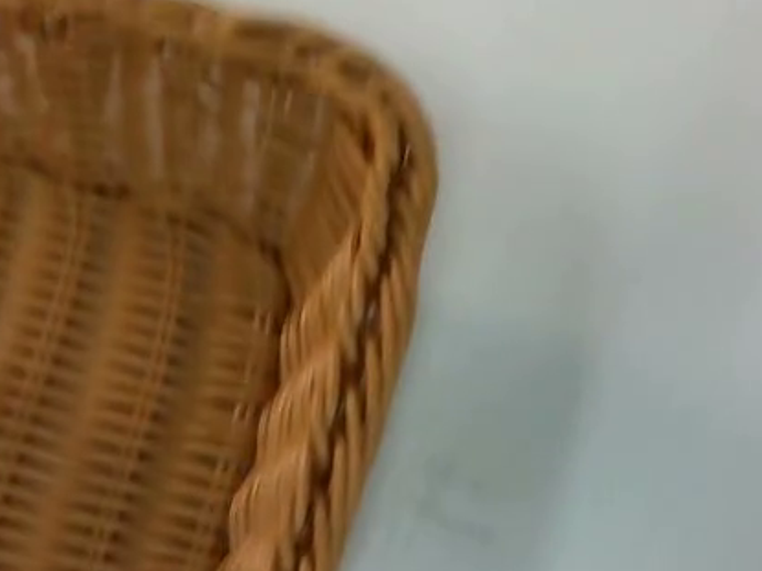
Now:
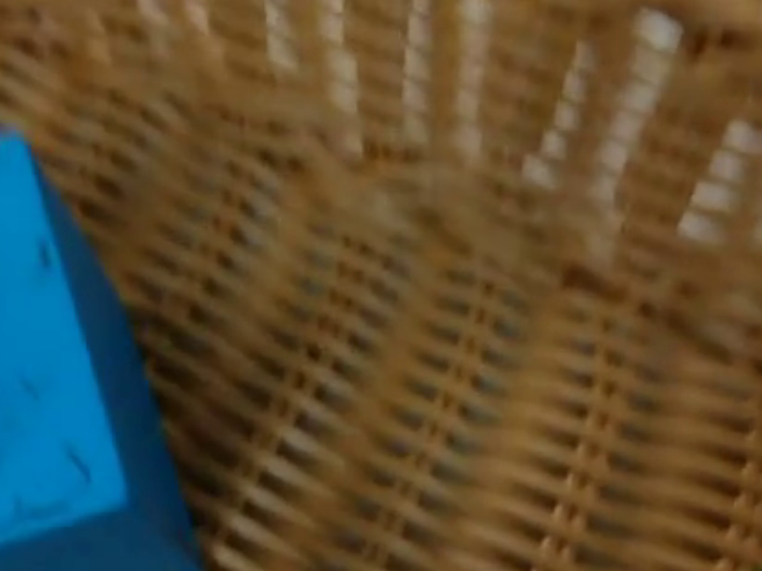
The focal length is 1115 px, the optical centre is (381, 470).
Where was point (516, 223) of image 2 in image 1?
out of view
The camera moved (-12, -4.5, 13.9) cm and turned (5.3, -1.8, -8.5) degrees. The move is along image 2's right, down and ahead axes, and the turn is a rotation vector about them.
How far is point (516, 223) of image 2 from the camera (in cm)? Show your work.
Same point in image 1: out of view, so can't triangulate
Estimated depth ≈ 17.5 cm
